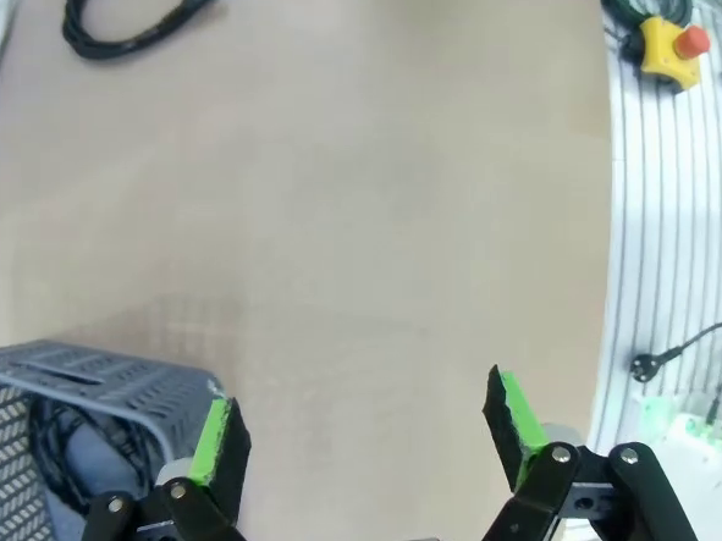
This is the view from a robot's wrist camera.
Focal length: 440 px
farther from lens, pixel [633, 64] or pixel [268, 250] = pixel [633, 64]
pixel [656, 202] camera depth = 463 millimeters
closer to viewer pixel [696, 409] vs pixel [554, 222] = pixel [554, 222]
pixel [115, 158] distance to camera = 318 millimeters
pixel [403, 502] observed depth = 330 millimeters
